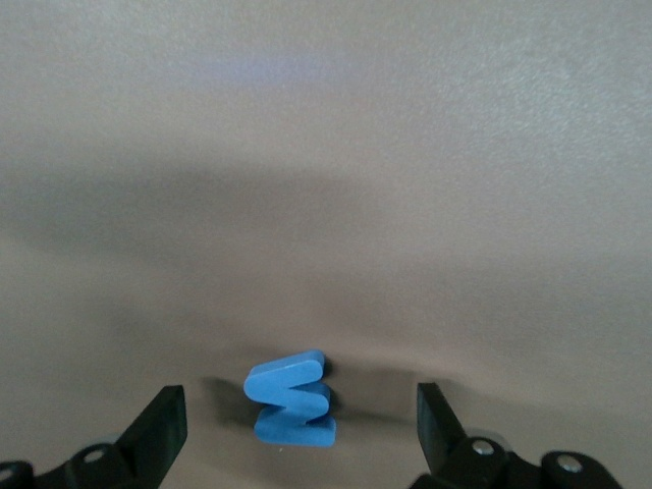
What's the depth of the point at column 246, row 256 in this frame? 148 mm
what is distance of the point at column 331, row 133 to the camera 135 mm
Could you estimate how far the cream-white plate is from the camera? No cream-white plate in view, so I can't say.
